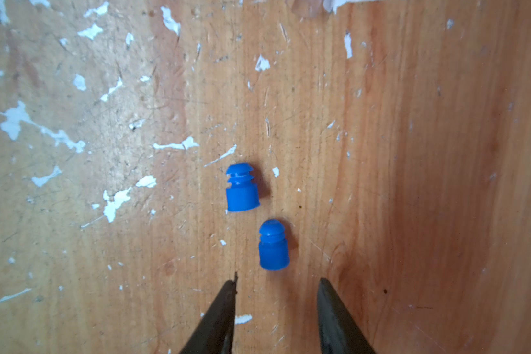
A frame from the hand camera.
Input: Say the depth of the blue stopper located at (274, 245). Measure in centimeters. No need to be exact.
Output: Roughly 11cm from the viewpoint.
